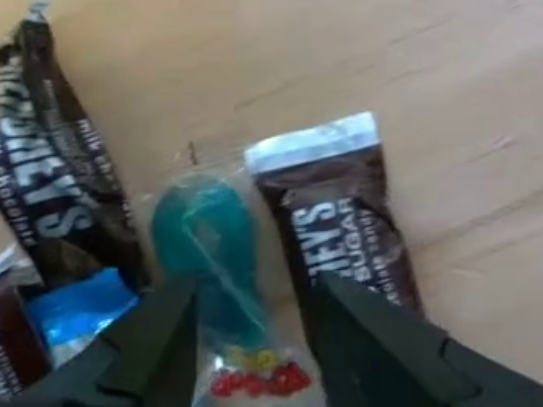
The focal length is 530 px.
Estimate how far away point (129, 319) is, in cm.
8.0
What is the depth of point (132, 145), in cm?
13.8
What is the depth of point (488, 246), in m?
0.118
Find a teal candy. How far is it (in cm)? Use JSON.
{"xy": [202, 227], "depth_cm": 12.5}
